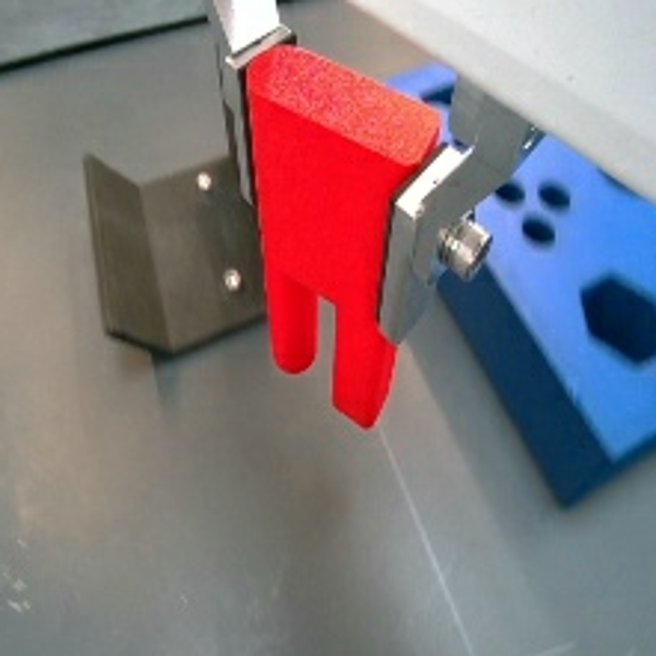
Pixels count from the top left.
Guess how far the surface at (333, 105) is from the lens. Give it in cm. Round it.
Approx. 12 cm

Depth reading at the surface at (155, 402) in cm? Round it.
Approx. 26 cm

So how far away from us is the surface at (111, 10) in this picture in cm? Round it.
Approx. 42 cm

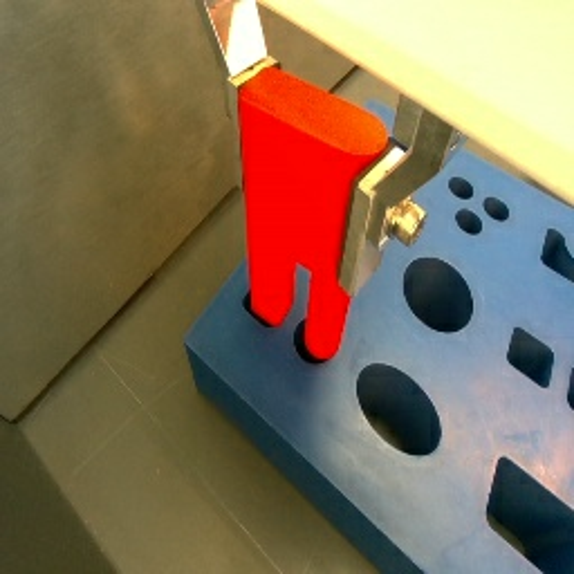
Guess how far the surface at (119, 312) is from the lens. Give it in cm. Round it.
Approx. 26 cm

Depth reading at the surface at (140, 90) in cm? Round it.
Approx. 26 cm

So how far away from us is the surface at (45, 541) in this picture in cm? Round it.
Approx. 16 cm

